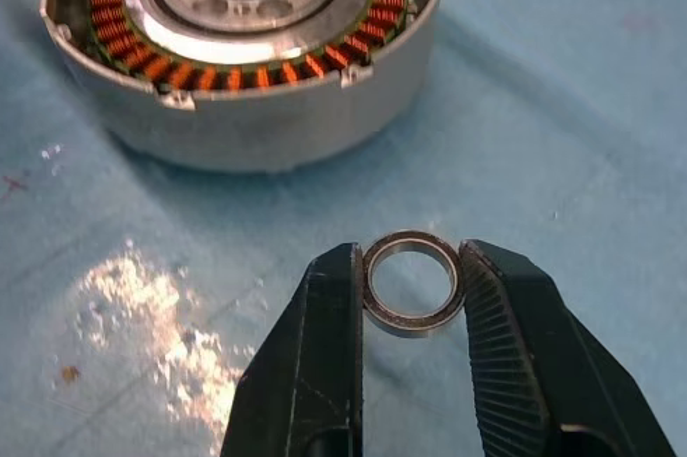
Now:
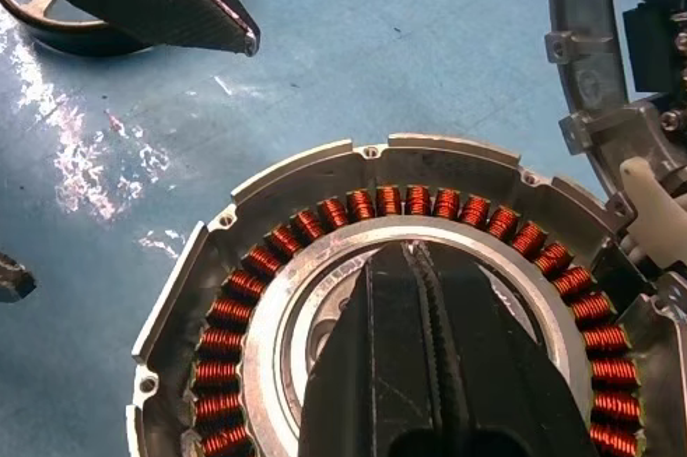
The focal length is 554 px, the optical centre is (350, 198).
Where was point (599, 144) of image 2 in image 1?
out of view
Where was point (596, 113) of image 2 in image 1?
out of view
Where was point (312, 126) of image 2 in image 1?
out of view
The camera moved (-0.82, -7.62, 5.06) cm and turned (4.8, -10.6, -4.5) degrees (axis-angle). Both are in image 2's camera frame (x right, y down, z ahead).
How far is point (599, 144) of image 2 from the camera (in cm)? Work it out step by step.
Same point in image 1: out of view, so can't triangulate
Depth by eye ≈ 10.4 cm
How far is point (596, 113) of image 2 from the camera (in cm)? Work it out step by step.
Same point in image 1: out of view, so can't triangulate
Depth by eye ≈ 10.3 cm
